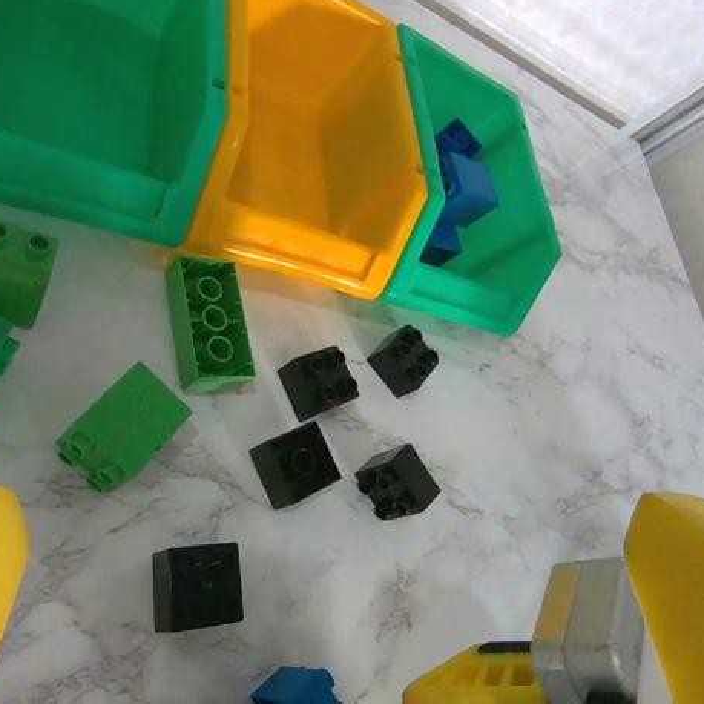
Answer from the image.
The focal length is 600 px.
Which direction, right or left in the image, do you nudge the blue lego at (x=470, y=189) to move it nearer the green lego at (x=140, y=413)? Left
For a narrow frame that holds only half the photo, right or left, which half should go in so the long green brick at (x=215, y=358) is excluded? Right
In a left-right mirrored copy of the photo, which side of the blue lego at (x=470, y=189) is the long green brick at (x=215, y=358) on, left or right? Right
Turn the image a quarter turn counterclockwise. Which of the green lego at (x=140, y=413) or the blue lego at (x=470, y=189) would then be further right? The green lego
